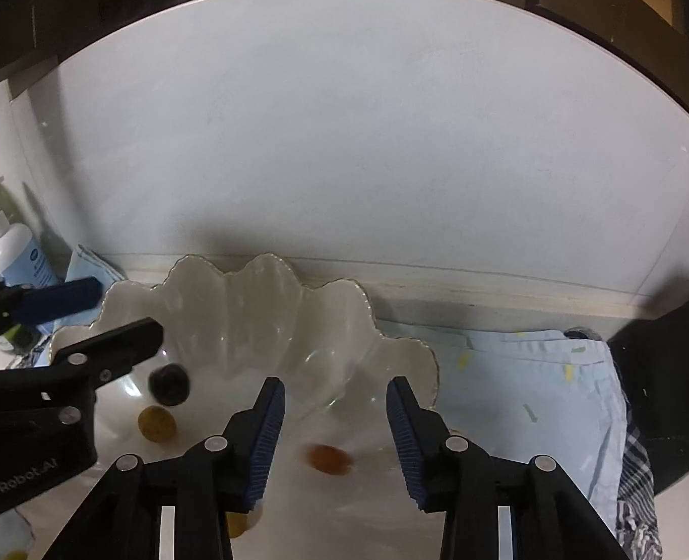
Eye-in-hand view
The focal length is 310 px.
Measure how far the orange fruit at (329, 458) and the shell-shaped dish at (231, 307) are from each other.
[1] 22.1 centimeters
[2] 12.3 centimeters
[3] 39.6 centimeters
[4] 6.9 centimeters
[2] 12.3 centimeters
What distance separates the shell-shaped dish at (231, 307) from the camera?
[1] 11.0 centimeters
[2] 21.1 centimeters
[2] 21.1 centimeters
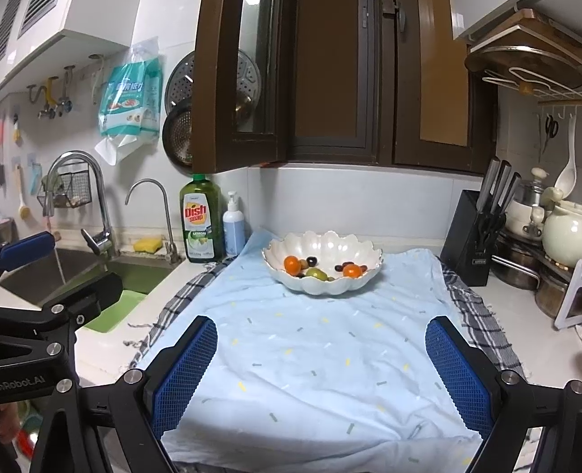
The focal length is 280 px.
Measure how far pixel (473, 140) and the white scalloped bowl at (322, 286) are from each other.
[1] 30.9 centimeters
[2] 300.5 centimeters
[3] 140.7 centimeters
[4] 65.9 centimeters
[4] 65.9 centimeters
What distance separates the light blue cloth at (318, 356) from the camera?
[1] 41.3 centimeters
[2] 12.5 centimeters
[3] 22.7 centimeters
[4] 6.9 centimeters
[1] 41.3 centimeters
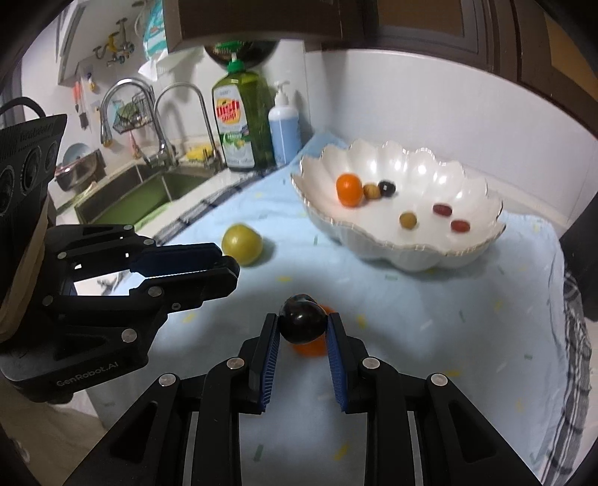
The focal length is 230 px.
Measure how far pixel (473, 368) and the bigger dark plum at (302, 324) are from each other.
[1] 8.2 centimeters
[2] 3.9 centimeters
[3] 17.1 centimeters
[3] 17.1 centimeters
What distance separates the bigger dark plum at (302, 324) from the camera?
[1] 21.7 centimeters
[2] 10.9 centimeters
[2] 10.9 centimeters
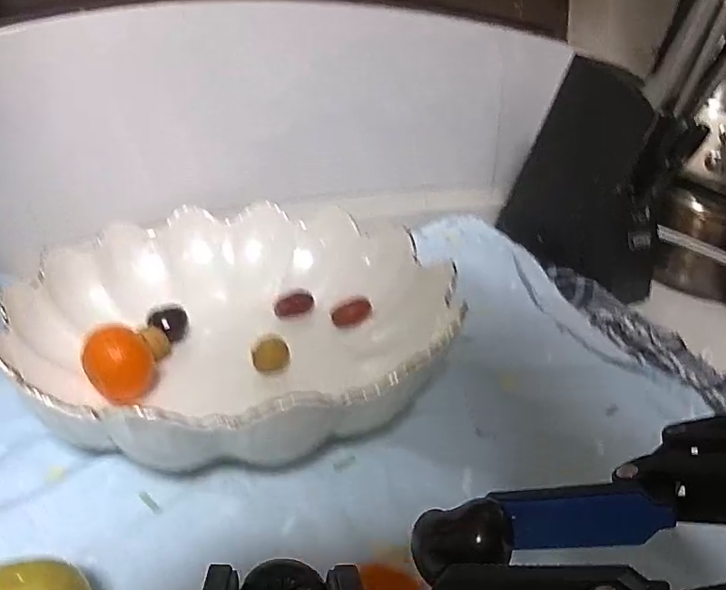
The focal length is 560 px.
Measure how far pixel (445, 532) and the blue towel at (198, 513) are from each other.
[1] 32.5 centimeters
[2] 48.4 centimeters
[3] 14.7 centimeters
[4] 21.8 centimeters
[3] 14.7 centimeters
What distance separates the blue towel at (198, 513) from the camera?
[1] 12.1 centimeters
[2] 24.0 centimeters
[2] 24.0 centimeters
